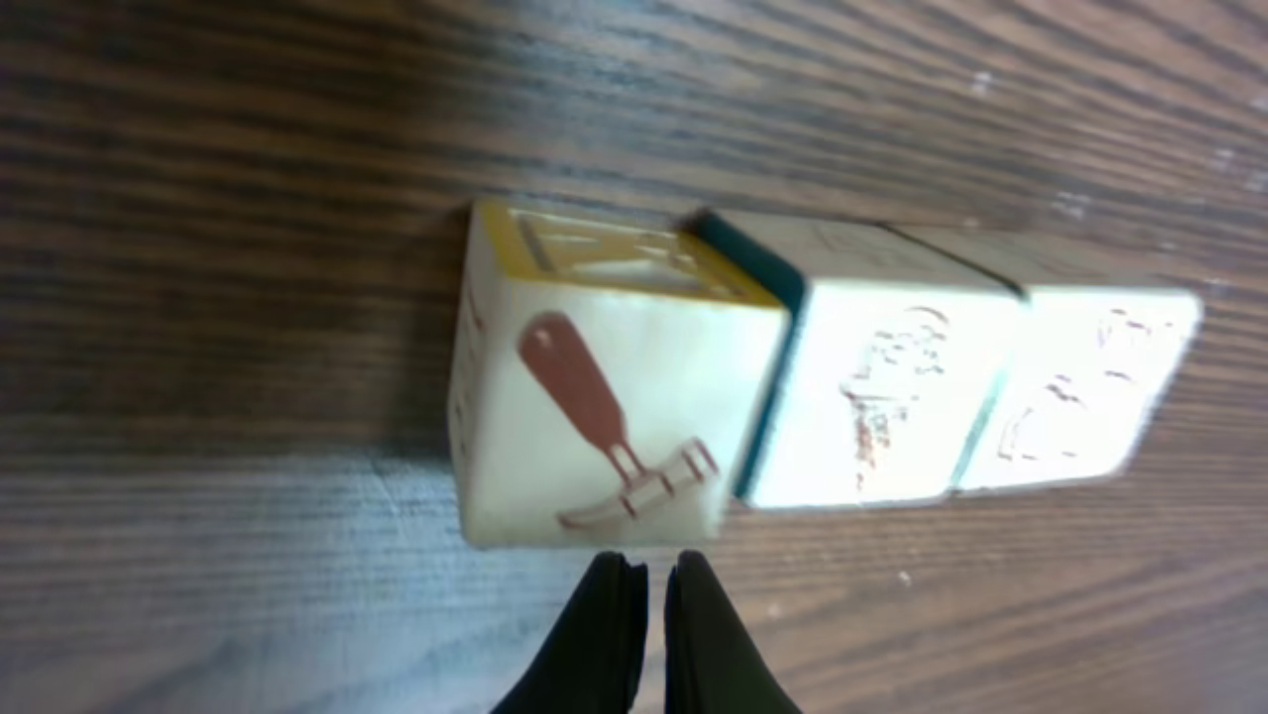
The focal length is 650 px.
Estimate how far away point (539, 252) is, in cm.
6.5
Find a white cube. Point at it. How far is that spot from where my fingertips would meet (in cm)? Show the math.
Where the fingertips would meet: at (629, 586), depth ≈ 9.5 cm
White cube: at (904, 318), depth ≈ 7.1 cm
Forward = object depth − fingertip depth = 7.1 − 9.5 = -2.4 cm
Right of the fingertips ≈ 3.0 cm
Down from the fingertips ≈ -3.8 cm
Straight-line distance = √(forward² + right² + down²) = √((-2.4)² + 3.0² + (-3.8)²) = 5.4 cm
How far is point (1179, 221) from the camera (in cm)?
11.9
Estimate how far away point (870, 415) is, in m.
0.075
